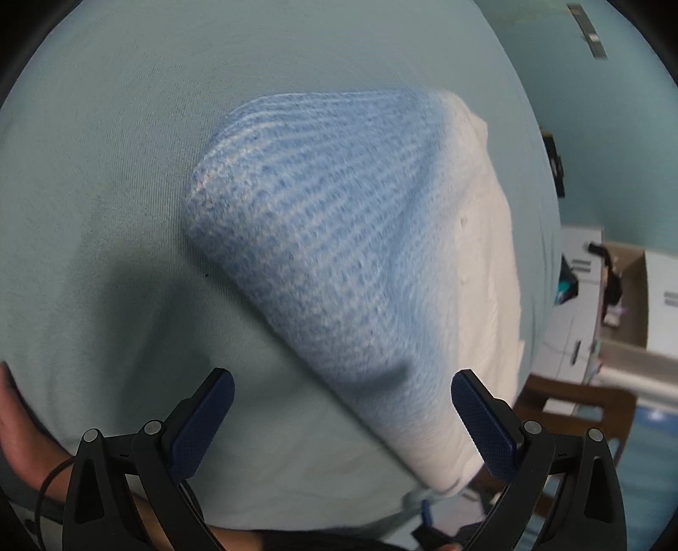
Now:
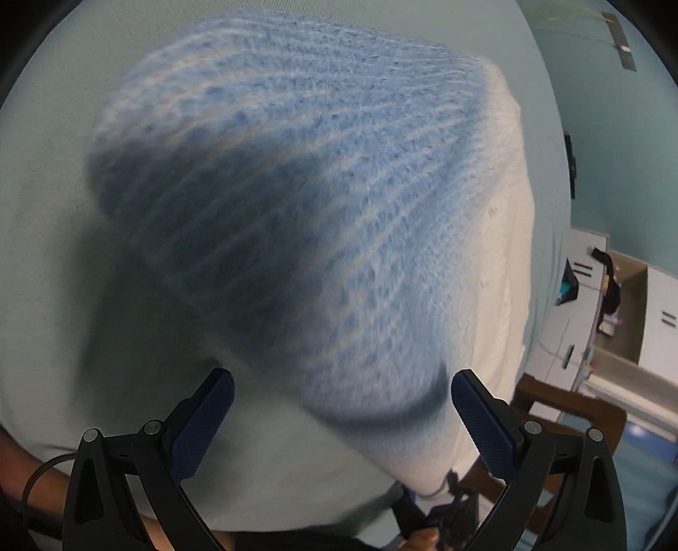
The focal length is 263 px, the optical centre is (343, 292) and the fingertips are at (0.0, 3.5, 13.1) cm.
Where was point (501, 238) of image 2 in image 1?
[475, 242]
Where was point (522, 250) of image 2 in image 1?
[502, 253]
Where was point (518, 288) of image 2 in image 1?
[504, 286]
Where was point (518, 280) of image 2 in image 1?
[503, 279]
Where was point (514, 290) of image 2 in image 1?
[499, 287]
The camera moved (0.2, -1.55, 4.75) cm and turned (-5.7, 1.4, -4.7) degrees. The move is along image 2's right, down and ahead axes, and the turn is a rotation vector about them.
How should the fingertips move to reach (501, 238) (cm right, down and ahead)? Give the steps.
In image 1: (475, 242)
Lens distortion: too large to triangulate
Depth ≈ 19.5 cm
Right of the camera ≈ 13.7 cm
Down from the camera ≈ -4.7 cm
Offset = (right, down, depth) - fingertips = (13.7, -4.7, 19.5) - (0.0, 3.5, 13.1) = (13.7, -8.2, 6.4) cm
If I closed now, would that point be between the fingertips? no
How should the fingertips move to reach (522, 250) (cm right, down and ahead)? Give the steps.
In image 1: (502, 253)
Lens distortion: too large to triangulate
Depth ≈ 25.2 cm
Right of the camera ≈ 20.9 cm
Down from the camera ≈ -5.0 cm
Offset = (right, down, depth) - fingertips = (20.9, -5.0, 25.2) - (0.0, 3.5, 13.1) = (20.9, -8.5, 12.1) cm
If I closed now, would that point be between the fingertips? no
